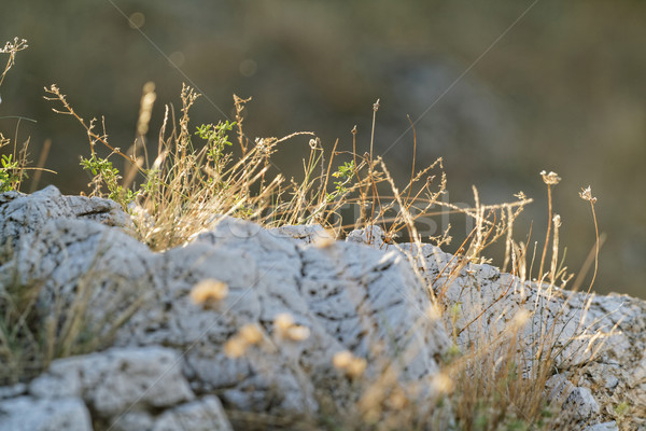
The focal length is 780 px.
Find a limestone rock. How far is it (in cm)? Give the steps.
Position in the image: (117, 379)
Opposite edges: (31, 381), (184, 379)
Apparent size = √((184 − 31)² + (381 − 379)²) = 153 px
Real size ≈ 12.6 cm
Depth = focal length × real size / apparent size = 780 × 12.6 / 153 = 64.2 cm
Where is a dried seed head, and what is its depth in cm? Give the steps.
Position in the image: (209, 291)
Opposite edges: (191, 295), (227, 287)
Apparent size = √((227 − 191)² + (295 − 287)²) = 37 px
Real size ≈ 3.3 cm
Depth = focal length × real size / apparent size = 780 × 3.3 / 37 = 69.6 cm
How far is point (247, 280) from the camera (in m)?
0.742
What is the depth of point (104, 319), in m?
0.705
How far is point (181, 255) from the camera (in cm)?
74.3
